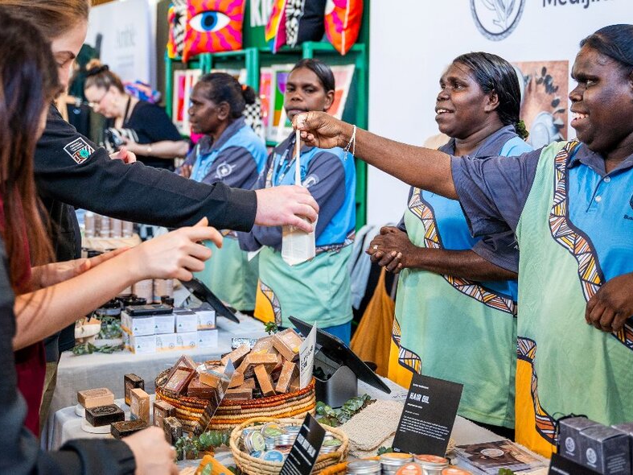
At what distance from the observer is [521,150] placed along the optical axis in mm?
2553

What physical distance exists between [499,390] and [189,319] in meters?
1.10

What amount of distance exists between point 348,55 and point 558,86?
1921 millimetres

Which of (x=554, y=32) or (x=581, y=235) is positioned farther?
(x=554, y=32)

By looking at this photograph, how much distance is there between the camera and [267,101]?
5594 mm

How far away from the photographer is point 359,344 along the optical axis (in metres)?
3.81

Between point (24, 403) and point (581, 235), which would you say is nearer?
point (24, 403)

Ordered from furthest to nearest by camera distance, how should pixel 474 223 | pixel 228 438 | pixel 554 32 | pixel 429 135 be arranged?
1. pixel 429 135
2. pixel 554 32
3. pixel 474 223
4. pixel 228 438

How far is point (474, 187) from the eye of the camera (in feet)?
7.18

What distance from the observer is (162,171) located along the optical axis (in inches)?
71.8

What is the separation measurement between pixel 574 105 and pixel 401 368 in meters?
1.09

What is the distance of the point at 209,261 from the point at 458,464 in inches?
120

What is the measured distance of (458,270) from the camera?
2.51 metres

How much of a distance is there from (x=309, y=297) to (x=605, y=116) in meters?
1.83

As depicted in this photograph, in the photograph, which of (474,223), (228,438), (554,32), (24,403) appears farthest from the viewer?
(554,32)

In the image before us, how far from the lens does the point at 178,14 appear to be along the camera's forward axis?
21.9ft

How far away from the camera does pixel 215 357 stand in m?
2.78

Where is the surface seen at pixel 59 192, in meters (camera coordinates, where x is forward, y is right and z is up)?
(1.82, -0.59, 0.10)

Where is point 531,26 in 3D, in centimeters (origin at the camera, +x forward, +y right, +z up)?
(345, 95, 93)

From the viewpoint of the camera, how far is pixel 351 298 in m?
4.21

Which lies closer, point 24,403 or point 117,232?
point 24,403

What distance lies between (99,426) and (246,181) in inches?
99.7

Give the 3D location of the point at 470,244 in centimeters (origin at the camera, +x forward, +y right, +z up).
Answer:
(261, 51, -2)
